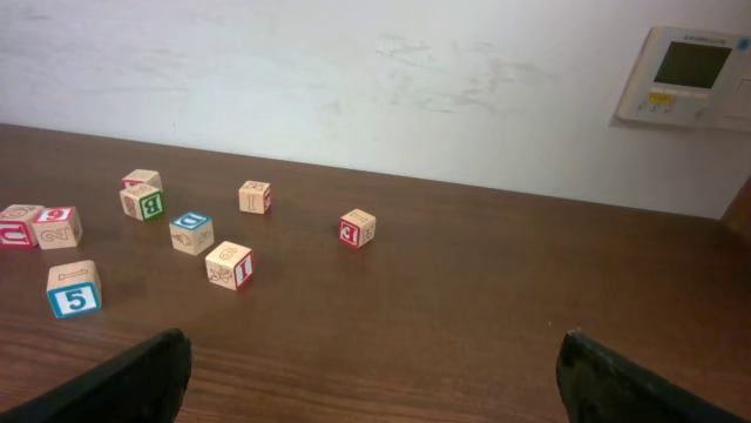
How far in the gripper's pointing direction does the red-edged block at x=19, y=241 lie beyond the fingertips? [mm] Answer in a sentence.
That'd be 248 mm.

sideways move needed to align with the red-edged block at x=19, y=241? [mm] Tell me briefly.
Estimate: 346 mm to the left.

